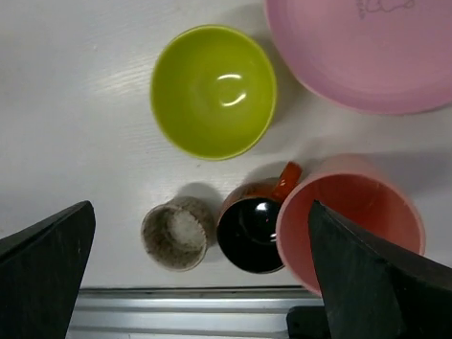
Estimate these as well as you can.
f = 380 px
Would it be wrong to say the part of the pink plate @ (387,24) is in the right half of the picture?
Answer:
no
To spot the cup near the end of an edge-to-edge sweep of the photo, should the sweep begin at the right or left edge?
Answer:
left
Suppose the image is cut in two down the middle and only the left piece is saved. Is the cup in the saved piece?
Answer:
no
